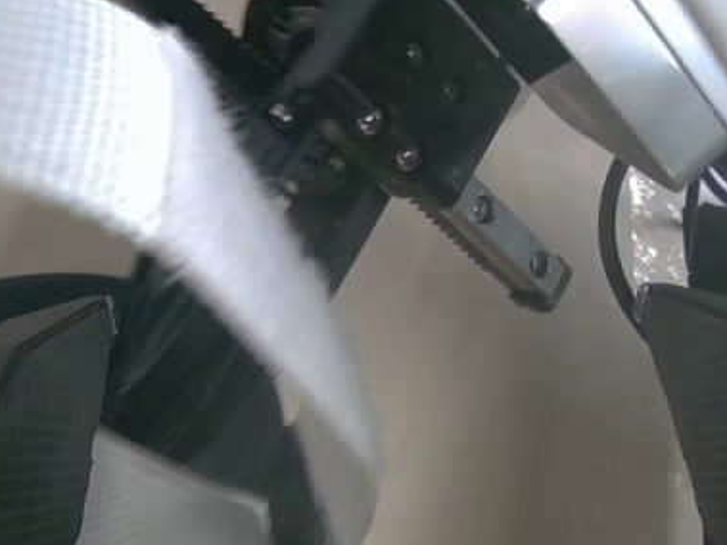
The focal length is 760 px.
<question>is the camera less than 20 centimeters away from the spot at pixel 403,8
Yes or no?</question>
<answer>Yes</answer>
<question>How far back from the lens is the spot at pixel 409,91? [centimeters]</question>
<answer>The spot at pixel 409,91 sits about 13.4 centimeters away.</answer>
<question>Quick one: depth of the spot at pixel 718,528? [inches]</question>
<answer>It's 3.2 inches away.</answer>
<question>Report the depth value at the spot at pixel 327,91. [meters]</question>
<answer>The spot at pixel 327,91 sits about 0.128 meters away.</answer>
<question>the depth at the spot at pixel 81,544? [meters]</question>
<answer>Estimated at 0.090 meters.</answer>
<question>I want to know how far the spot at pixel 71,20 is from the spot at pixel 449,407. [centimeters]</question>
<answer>approx 17.5 centimeters</answer>
